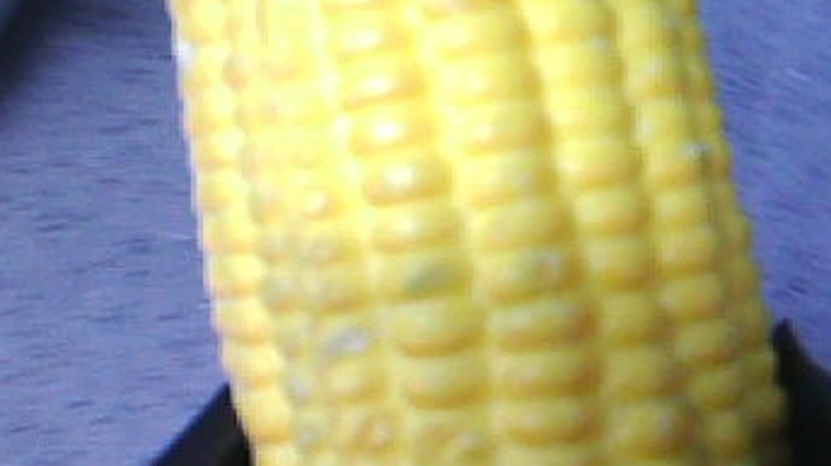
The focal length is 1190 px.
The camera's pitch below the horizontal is 69 degrees.
